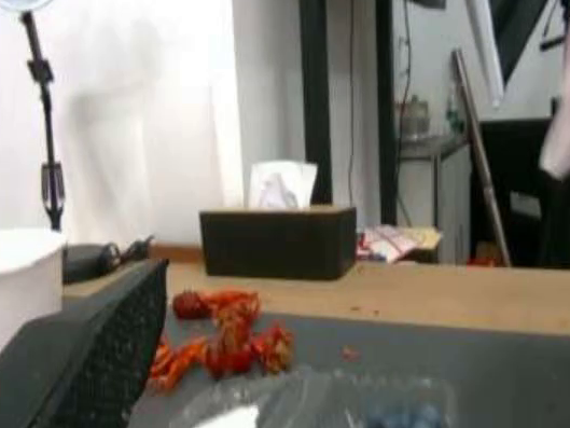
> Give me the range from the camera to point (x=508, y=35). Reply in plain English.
From where the picture was taken, point (x=508, y=35) is about 1187 mm away.
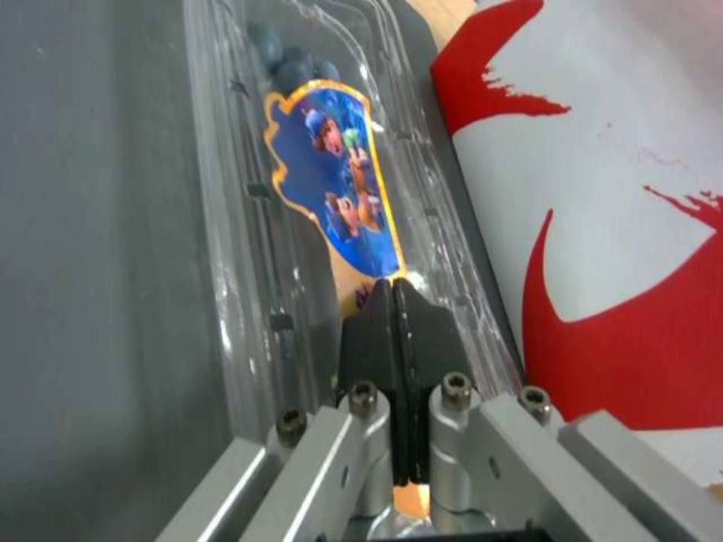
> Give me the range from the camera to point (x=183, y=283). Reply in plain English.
From where the picture was taken, point (x=183, y=283) is about 112 mm away.
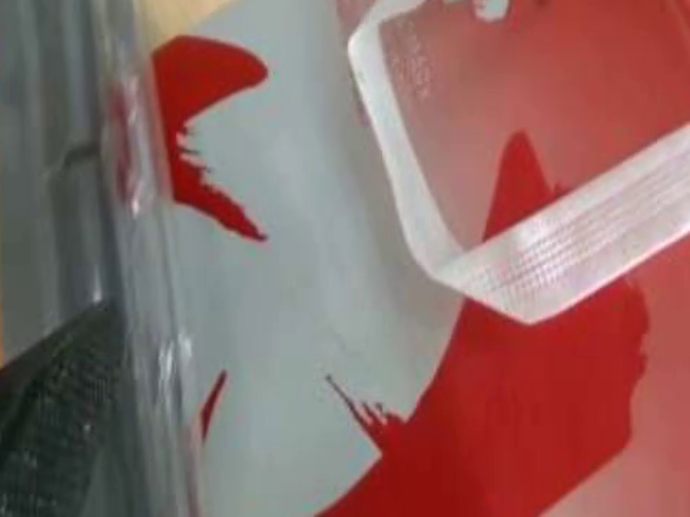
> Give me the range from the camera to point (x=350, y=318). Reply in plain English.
From where the picture was taken, point (x=350, y=318) is about 278 mm away.
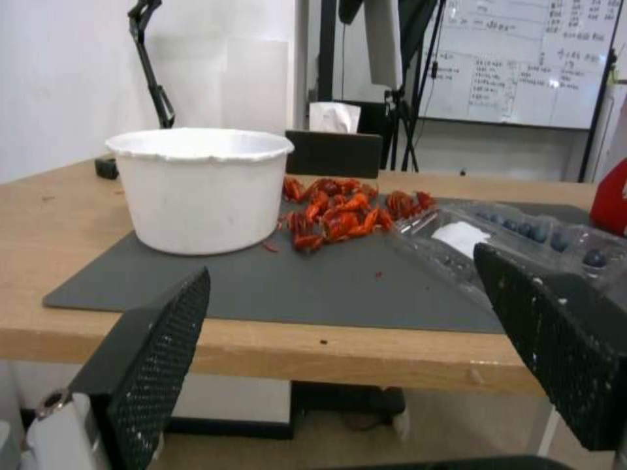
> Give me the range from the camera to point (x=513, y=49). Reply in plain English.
From where the picture was taken, point (x=513, y=49) is about 2386 mm away.
